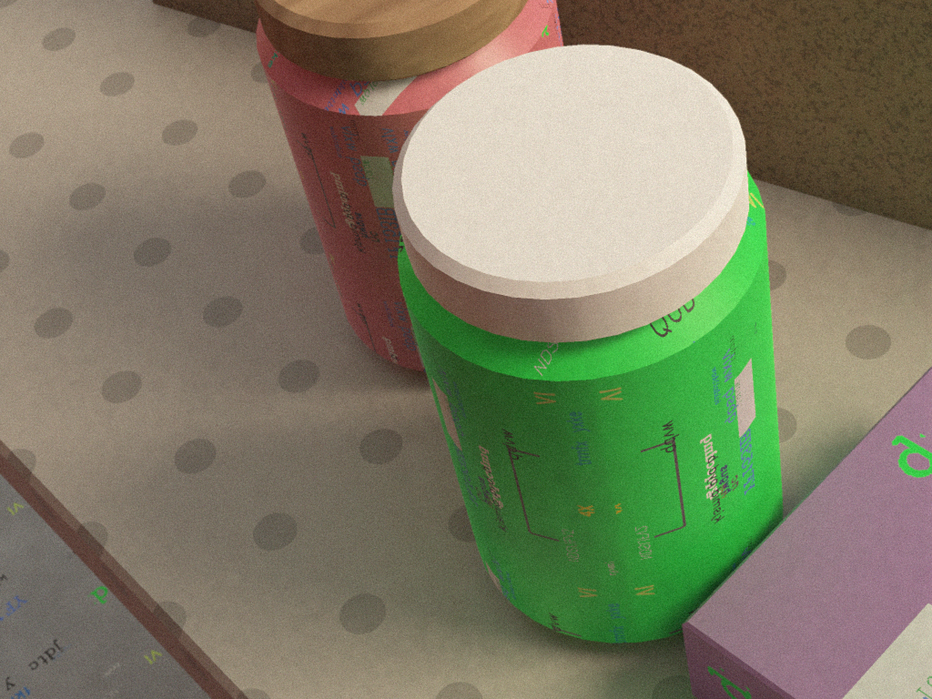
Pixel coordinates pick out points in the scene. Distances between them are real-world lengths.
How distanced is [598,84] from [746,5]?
10.4 centimetres

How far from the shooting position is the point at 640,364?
30.5 cm

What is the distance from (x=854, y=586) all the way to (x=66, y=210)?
0.25 metres

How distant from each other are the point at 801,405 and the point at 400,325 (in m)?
0.09

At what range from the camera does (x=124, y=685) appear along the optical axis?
53.09 inches

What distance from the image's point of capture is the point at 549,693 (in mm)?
373

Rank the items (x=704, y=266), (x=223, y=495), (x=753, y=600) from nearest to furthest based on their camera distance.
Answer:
(x=704, y=266) < (x=753, y=600) < (x=223, y=495)

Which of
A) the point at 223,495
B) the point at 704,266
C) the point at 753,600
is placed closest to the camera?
the point at 704,266

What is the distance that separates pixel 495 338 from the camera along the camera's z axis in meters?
0.31

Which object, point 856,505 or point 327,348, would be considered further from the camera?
point 327,348

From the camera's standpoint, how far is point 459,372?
0.32m

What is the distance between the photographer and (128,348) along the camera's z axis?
17.92 inches

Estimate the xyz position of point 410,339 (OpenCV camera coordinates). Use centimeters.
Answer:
(-1.3, -0.2, 41.7)

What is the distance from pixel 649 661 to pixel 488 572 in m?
0.04

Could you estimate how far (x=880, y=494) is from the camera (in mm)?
356

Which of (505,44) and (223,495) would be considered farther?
(223,495)

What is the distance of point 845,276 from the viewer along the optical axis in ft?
1.41

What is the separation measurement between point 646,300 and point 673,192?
19mm

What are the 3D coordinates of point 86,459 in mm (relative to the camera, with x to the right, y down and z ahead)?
(-91, 26, 434)

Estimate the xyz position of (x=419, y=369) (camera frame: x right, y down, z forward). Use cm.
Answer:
(-1.1, 0.5, 42.6)

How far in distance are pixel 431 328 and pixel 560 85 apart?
4.9 cm

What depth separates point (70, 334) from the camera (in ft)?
1.51
